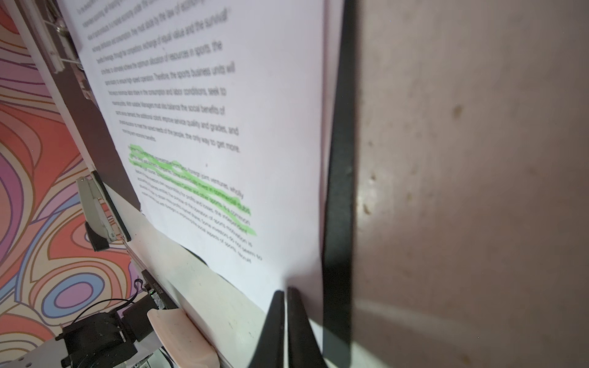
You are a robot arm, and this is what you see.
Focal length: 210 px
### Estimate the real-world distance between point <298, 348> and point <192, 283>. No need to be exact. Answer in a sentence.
It comes to 21 centimeters.

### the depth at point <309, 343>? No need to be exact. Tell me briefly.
Somewhere near 6 centimeters.

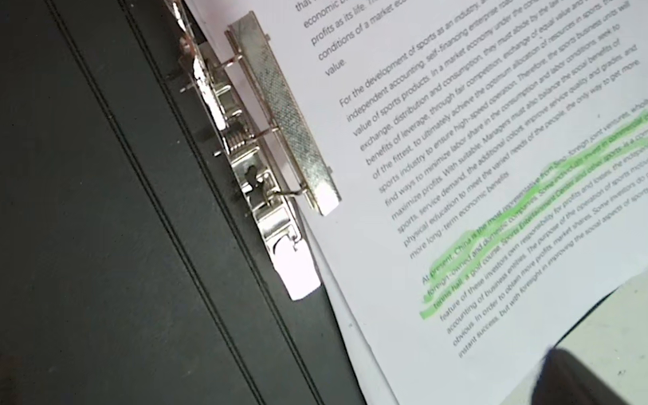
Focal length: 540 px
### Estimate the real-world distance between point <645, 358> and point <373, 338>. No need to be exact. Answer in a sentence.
It comes to 18 centimeters.

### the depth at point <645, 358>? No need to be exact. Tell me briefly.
Somewhere near 33 centimeters.

